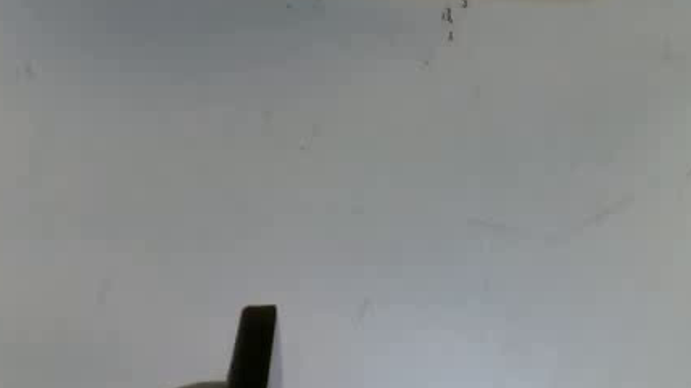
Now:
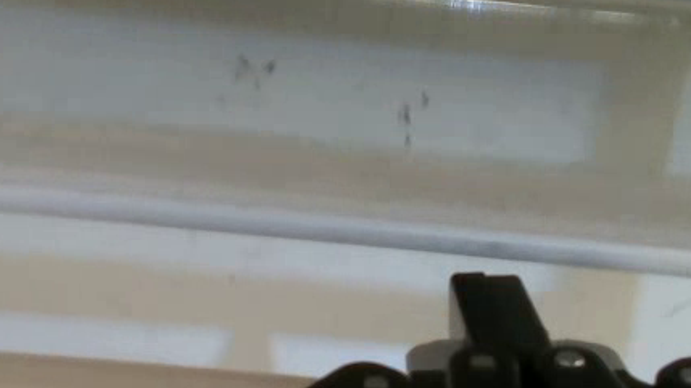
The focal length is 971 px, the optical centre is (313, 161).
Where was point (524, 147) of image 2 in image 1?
[567, 46]
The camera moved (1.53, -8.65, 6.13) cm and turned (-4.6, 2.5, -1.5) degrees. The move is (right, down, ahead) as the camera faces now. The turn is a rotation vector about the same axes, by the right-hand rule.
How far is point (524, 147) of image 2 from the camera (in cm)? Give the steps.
Match in image 1: (567, 46)
Lens distortion: small
With the camera's turn undone = (567, 46) rotated by (4.6, -2.5, 1.5) degrees = (529, -26)
Parallax in y = -26 - 147 = -173 px
Pixels from centre = -26 - 161 = -187 px
Depth = (focal length * move down - pixels from centre * move ahead) / parallax = (971 * (-8.65) - (-187) * 6.13) / (-173) = (-8399.15 - (-1146.31)) / (-173) = -7252.84 / (-173) = 41.9 cm
